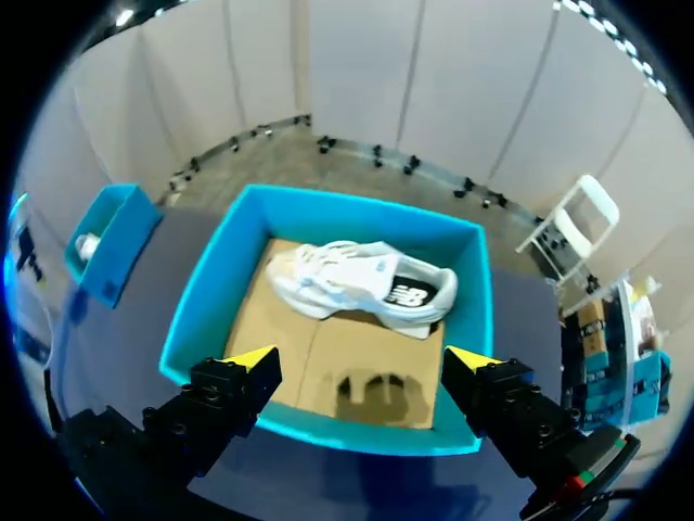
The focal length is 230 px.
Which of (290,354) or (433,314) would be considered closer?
(433,314)

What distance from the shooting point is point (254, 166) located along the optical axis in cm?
180.0

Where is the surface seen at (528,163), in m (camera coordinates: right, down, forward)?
(1.266, -0.790, 1.267)

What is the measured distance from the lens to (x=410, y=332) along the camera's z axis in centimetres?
34.1

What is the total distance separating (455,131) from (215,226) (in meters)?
1.689

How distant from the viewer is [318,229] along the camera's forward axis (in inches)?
15.09

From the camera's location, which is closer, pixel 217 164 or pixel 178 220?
pixel 178 220

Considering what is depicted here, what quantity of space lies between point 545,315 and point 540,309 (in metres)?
0.021

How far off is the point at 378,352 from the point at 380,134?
187.3cm

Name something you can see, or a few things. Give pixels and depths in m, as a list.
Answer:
- shoebox (207, 299): 0.265 m

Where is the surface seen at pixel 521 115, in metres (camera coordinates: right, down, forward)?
(1.080, -1.031, 1.013)

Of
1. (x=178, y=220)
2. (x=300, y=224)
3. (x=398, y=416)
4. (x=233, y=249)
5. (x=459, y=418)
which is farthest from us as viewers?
(x=178, y=220)

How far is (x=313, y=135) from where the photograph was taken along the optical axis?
209.6cm

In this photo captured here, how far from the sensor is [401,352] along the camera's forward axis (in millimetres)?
340

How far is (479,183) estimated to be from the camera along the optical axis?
1674 mm

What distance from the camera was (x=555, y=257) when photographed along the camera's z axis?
147.3 centimetres

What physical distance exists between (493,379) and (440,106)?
5.851 ft

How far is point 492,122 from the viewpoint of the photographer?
1.181 metres
